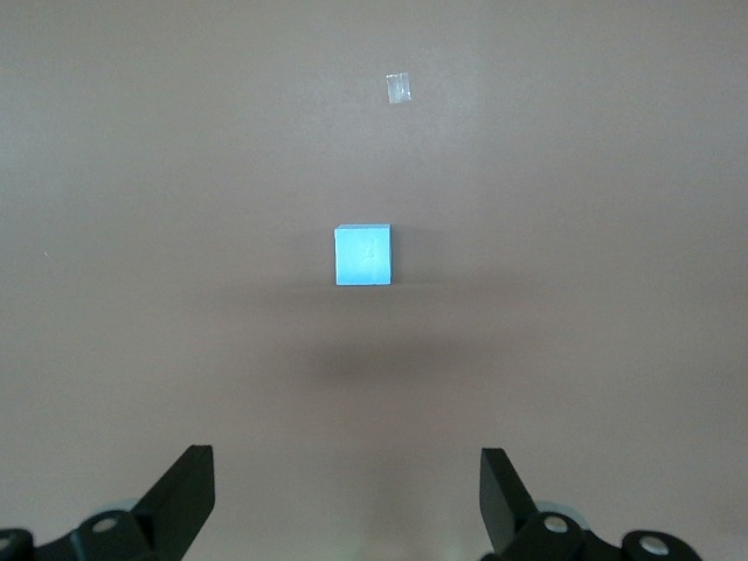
Give your best guess for how wide the blue block is.
6 centimetres
